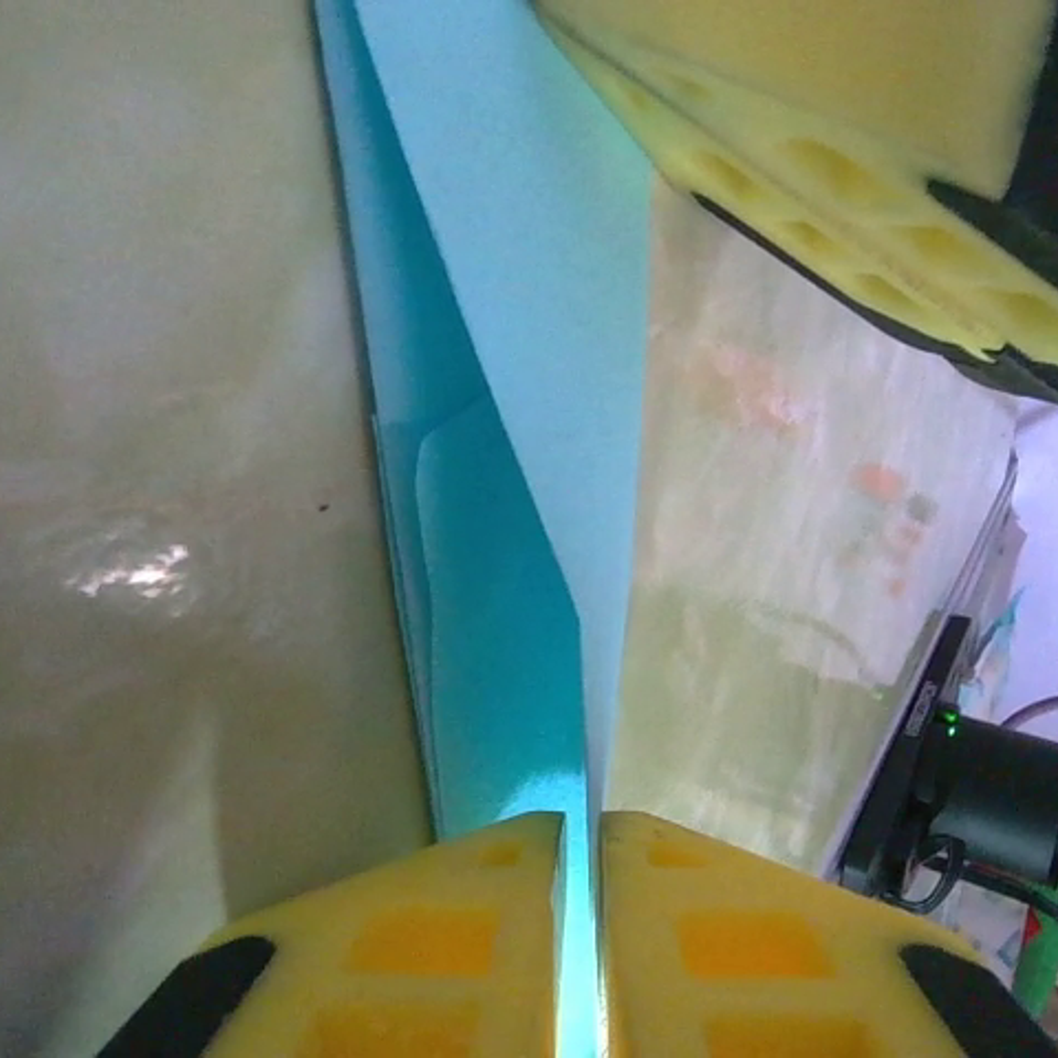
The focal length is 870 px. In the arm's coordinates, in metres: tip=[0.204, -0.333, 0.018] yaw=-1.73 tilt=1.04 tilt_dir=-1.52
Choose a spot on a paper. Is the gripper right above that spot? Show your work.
Paper: pixel (508, 441)
Going straight down, the gripper lands at: (562, 791)
Gap right in the picture ≈ -0.004 m
Gap up in the picture ≈ 0.040 m
Picture right, in the arm's axes = (cos(yaw), sin(yaw)) = (cos(-1.73), sin(-1.73)) = (-0.159, -0.987)
Picture up, in the arm's axes = (-sin(yaw), cos(yaw)) = (0.987, -0.159)
Move = gap right · picture right + gap up · picture up = -0.004 · (-0.159, -0.987) + 0.040 · (0.987, -0.159) = (0.040, -0.002) m
New position = tip + move = (0.204, -0.333) + (0.040, -0.002) = (0.244, -0.335) m
Distance to move = √(0.040² + (-0.002)²) = 0.040 m
Lined up (within 0.02 m)? 0.040 ≥ 0.02, so no
